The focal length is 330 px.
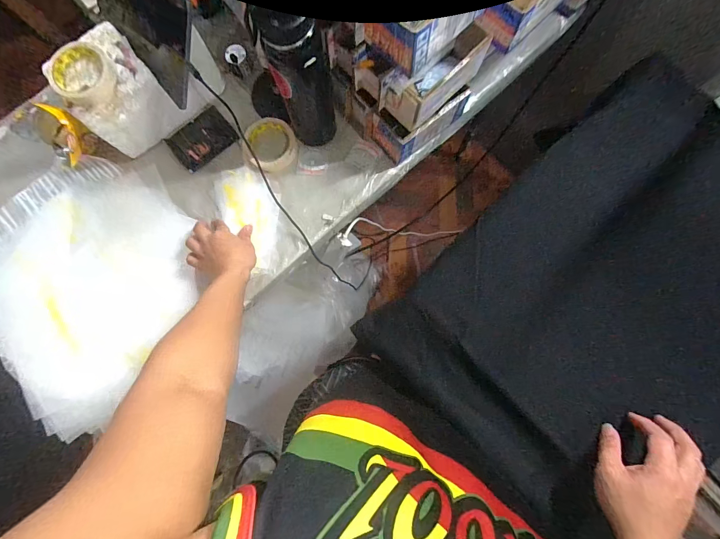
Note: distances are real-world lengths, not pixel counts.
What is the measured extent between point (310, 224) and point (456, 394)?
36.6cm

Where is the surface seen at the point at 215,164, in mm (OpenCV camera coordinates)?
(-275, -198, 635)

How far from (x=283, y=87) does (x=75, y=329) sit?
0.537 metres

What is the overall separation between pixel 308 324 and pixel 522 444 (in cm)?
56.3

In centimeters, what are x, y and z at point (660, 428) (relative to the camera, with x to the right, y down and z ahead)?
(34.3, 18.2, 37.3)

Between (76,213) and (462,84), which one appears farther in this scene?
(76,213)

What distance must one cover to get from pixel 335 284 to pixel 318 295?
59mm

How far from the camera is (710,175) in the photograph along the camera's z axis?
19.47 inches

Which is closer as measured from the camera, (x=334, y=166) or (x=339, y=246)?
(x=334, y=166)

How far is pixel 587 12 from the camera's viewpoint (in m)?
0.683

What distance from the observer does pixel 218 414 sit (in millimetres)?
311

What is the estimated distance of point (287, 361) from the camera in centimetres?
84.9

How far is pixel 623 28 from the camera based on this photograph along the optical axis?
25.69 inches

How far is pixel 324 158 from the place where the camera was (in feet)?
2.040

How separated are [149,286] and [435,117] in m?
0.575

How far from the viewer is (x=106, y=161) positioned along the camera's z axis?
636 millimetres

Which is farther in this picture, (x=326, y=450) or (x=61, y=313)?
(x=61, y=313)

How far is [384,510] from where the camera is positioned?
17.3 centimetres

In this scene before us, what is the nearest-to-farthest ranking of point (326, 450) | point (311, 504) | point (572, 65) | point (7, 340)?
point (311, 504), point (326, 450), point (7, 340), point (572, 65)

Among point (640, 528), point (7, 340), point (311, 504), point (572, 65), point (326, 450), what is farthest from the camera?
point (572, 65)

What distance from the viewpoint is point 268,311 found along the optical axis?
35.21 inches

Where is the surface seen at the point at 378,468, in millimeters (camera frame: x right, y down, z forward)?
(11, 124, 204)

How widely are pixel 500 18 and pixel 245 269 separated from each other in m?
0.539
